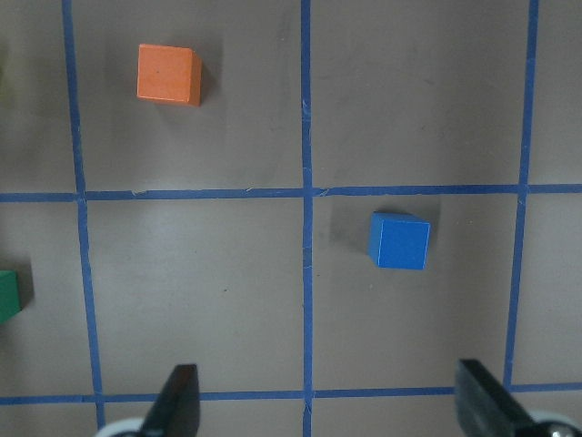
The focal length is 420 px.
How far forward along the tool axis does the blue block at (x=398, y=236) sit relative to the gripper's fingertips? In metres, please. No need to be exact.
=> Roughly 0.27 m.
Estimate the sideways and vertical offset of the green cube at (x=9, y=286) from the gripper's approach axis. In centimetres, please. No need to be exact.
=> Left by 32 cm; down by 4 cm.
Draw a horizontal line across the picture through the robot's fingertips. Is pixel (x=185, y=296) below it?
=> No.
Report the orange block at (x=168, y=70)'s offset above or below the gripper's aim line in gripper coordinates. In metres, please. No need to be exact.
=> Up by 0.17 m.
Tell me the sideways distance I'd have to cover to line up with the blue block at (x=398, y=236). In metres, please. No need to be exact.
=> Right by 0.09 m.
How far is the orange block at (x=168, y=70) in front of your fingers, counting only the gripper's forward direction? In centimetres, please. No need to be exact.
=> Roughly 25 cm.
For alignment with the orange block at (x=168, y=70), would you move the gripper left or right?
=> Left.
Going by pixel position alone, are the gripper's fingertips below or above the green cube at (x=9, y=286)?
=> Below.
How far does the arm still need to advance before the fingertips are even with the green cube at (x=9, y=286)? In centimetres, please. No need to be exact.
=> Roughly 29 cm.
